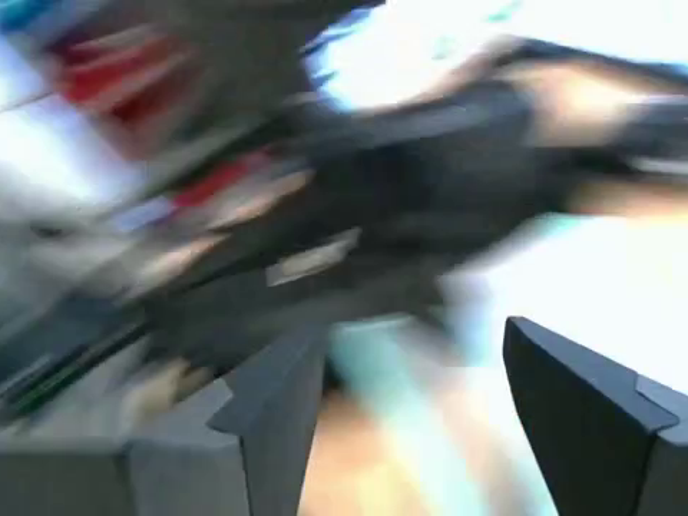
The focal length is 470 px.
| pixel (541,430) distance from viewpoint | 3.4 in. |
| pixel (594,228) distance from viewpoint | 15.6 in. |
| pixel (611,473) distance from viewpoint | 2.5 in. |
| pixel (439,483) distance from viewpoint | 12.9 in. |
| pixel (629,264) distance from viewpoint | 14.1 in. |
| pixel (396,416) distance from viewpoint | 14.9 in. |
